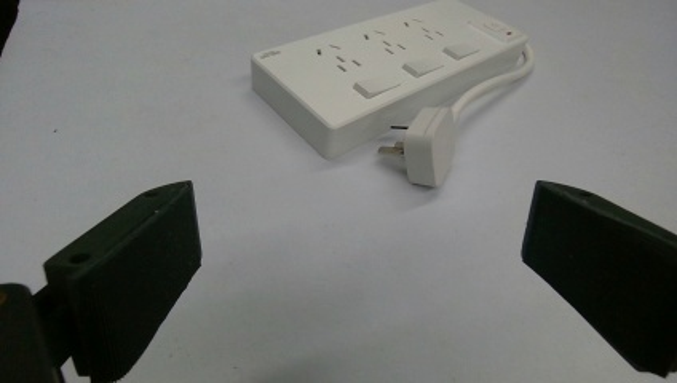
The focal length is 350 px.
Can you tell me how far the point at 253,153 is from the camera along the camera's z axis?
20.1 cm

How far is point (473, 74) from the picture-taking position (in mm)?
254

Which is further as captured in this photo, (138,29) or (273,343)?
(138,29)

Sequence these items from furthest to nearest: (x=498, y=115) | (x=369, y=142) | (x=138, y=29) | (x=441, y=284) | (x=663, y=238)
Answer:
(x=138, y=29) → (x=498, y=115) → (x=369, y=142) → (x=441, y=284) → (x=663, y=238)

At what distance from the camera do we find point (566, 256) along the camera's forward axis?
81mm

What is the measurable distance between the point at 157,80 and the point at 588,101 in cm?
32.6

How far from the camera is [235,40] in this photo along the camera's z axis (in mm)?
279

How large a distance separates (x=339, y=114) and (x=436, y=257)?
93 mm

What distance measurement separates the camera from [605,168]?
8.84 inches

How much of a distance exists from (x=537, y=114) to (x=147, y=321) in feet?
0.905

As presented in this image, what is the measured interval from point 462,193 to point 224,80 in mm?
176

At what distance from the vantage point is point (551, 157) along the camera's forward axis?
0.742 ft

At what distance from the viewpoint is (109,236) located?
0.066 metres

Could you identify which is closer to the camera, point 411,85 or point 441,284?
point 441,284

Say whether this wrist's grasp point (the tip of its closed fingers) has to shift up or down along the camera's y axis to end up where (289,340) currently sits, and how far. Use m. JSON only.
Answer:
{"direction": "down", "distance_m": 0.057}

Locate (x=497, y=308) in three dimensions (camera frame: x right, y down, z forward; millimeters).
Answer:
(71, 53, 155)

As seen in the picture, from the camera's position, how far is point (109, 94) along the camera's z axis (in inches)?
8.68

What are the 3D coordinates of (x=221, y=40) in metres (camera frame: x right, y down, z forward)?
(-0.094, -0.121, 0.277)

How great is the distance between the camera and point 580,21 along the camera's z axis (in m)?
0.378

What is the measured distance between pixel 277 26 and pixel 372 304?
0.831 feet

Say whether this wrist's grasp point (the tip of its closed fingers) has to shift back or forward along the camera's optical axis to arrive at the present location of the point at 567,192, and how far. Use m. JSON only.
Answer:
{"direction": "back", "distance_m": 0.030}

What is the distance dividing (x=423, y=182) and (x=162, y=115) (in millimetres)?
163

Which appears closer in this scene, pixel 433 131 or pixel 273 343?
pixel 273 343

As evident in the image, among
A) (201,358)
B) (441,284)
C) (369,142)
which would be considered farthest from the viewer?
(369,142)

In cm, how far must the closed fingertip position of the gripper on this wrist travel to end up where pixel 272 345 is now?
7.3

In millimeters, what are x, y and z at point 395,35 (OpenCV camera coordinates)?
(42, -117, 258)

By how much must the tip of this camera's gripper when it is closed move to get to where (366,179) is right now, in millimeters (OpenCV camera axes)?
(6, -9, 86)
